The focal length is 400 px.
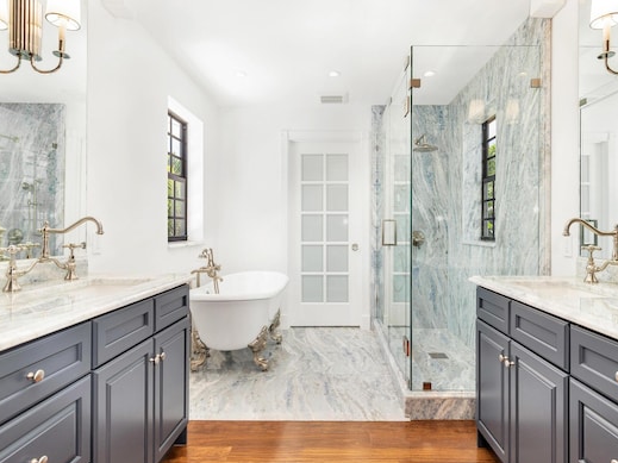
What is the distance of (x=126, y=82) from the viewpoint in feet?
8.55

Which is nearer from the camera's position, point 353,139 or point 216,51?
point 216,51

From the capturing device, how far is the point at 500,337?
1.77 m

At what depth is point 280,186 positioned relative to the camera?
4.54m

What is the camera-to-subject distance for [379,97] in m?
4.15

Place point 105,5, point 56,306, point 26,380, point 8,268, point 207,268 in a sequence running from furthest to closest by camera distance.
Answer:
point 207,268 → point 105,5 → point 8,268 → point 56,306 → point 26,380

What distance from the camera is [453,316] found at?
2981mm

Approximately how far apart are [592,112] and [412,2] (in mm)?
1204

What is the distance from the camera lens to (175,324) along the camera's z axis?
1992mm

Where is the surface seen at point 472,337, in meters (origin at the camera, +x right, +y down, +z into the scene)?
(1.16, 0.75, 2.82)

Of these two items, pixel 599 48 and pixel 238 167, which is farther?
pixel 238 167

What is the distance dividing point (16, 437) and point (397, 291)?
8.60 ft

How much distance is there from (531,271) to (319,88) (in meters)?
2.53

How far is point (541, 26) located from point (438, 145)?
95 centimetres

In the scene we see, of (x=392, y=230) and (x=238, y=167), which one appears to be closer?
(x=392, y=230)

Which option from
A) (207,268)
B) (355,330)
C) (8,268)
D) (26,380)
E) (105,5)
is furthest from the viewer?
(355,330)

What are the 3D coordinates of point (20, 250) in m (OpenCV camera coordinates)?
(-1.21, 0.08, 1.74)

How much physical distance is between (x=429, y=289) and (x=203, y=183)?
2425mm

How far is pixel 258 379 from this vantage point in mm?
3012

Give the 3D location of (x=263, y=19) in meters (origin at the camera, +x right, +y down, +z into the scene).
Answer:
(-0.29, -1.39, 2.68)

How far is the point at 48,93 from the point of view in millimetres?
1905

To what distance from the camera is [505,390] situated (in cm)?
170

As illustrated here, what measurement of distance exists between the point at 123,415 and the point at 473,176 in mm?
2680
